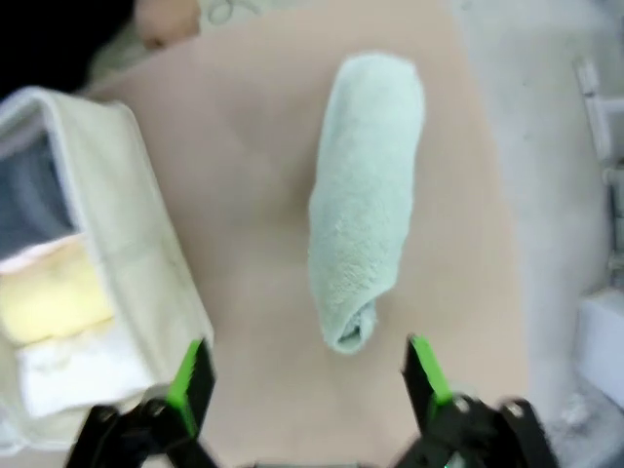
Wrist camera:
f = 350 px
### How much distance separates the camera from the spot at x=379, y=129?
Options: 23.3 centimetres | 48.8 centimetres
23.3 centimetres

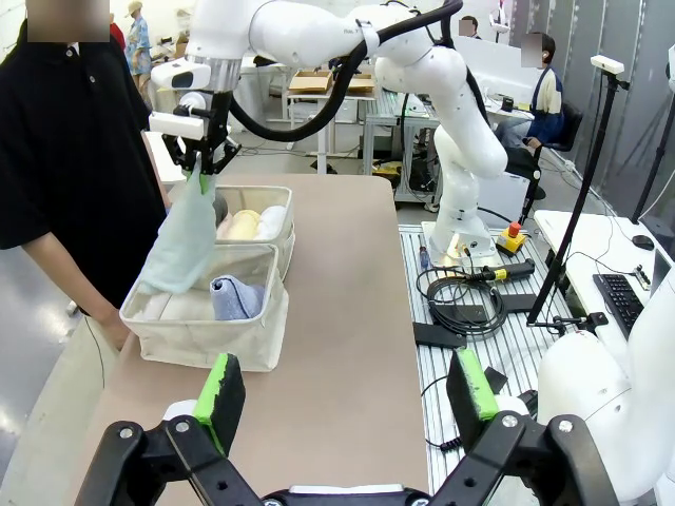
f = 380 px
### How much distance separates the camera from the spot at x=40, y=314?
Options: 366.2 centimetres | 742.7 centimetres | 180.5 centimetres | 89.0 centimetres
180.5 centimetres

